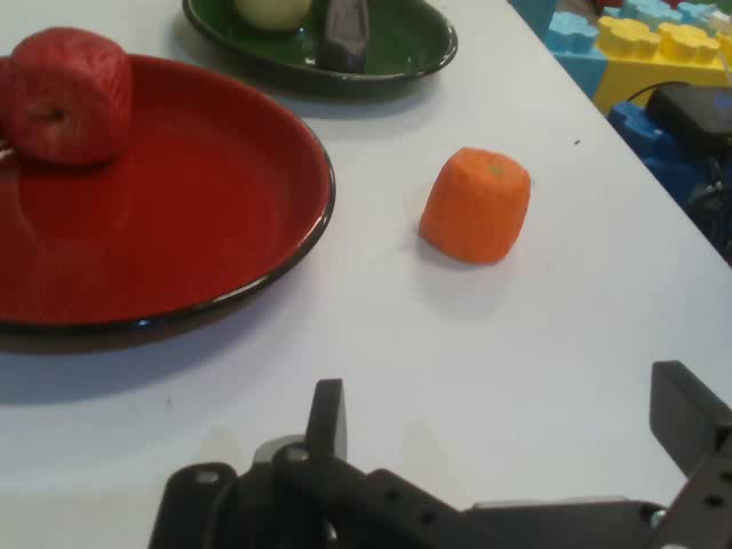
### is the purple eggplant at pixel x=342, y=33 more distant from the lens than the spot at pixel x=284, y=235
(a) No (b) Yes
b

### In three-dimensional space, how far apart are the spot at pixel x=515, y=185 and the spot at pixel x=284, y=235?
(a) 132 millimetres (b) 14 millimetres (c) 63 millimetres (d) 30 millimetres
a

### Depth of the green plate at pixel x=400, y=52 from the viewer?
(a) 171 millimetres (b) 321 millimetres (c) 605 millimetres (d) 1138 millimetres
c

